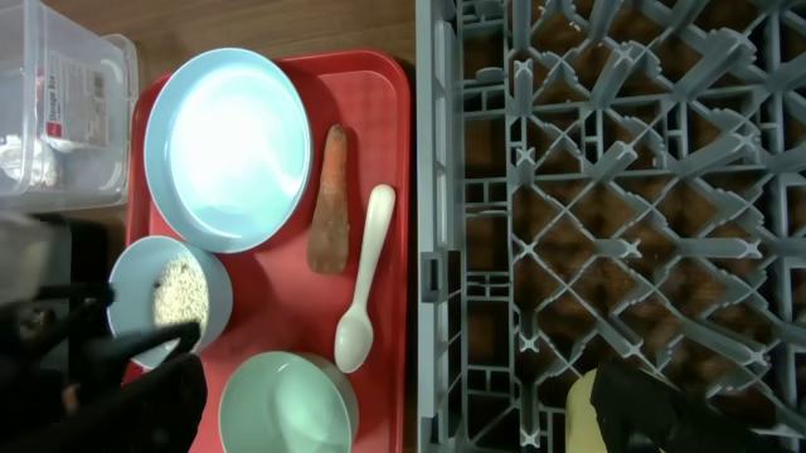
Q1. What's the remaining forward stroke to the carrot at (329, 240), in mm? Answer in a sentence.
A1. The approach depth from the fingertips to the carrot at (329, 240) is about 225 millimetres.

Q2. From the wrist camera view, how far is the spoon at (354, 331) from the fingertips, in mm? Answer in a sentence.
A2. The gap between the jaw tips and the spoon at (354, 331) is about 256 millimetres.

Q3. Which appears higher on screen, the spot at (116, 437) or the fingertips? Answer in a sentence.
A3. In the image, the fingertips appear higher than the spot at (116, 437).

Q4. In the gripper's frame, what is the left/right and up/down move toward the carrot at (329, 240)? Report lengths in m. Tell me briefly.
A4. Go 0.058 metres to the left and 0.078 metres down.

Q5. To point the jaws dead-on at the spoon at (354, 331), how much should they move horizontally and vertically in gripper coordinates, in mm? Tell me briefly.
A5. Shift 39 millimetres to the left and 152 millimetres down.

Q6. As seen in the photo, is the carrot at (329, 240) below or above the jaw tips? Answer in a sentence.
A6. In the photo, the carrot at (329, 240) is above the jaw tips.

